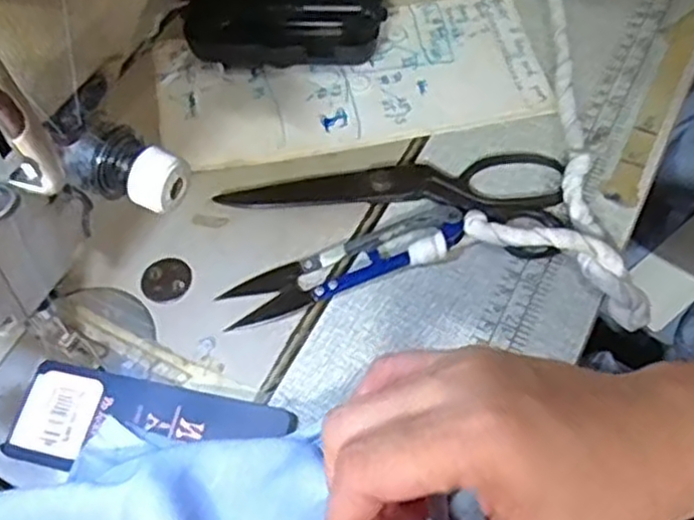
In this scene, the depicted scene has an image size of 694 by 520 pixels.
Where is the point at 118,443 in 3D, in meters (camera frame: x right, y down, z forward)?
(-0.091, 0.073, 0.289)

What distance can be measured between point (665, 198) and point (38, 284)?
0.459 metres

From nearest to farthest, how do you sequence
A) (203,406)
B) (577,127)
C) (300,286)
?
(203,406), (300,286), (577,127)

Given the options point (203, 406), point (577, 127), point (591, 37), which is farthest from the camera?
point (591, 37)

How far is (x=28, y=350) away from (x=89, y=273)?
0.048 m

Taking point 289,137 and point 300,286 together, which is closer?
point 300,286

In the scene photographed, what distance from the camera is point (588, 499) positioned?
0.205m

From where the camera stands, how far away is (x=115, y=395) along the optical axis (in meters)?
0.322

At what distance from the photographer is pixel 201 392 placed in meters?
0.323

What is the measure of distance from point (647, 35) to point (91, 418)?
1.195ft

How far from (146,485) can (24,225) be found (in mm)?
100

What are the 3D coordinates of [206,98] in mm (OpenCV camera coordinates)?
(-79, -91, 411)

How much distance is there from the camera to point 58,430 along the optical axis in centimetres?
31.6

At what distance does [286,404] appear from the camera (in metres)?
0.320

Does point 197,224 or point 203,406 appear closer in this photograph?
point 203,406

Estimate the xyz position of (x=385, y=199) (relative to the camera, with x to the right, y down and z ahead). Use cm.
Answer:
(2.0, -3.0, 37.3)

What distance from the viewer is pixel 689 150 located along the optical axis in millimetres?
535

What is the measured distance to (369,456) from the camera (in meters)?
0.207

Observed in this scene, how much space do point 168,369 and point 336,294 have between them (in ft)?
0.278

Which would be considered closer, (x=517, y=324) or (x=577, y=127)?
(x=517, y=324)

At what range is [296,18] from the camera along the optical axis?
1.402ft

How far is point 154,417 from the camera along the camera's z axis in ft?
1.038

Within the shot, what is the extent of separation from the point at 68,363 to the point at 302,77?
0.203 meters
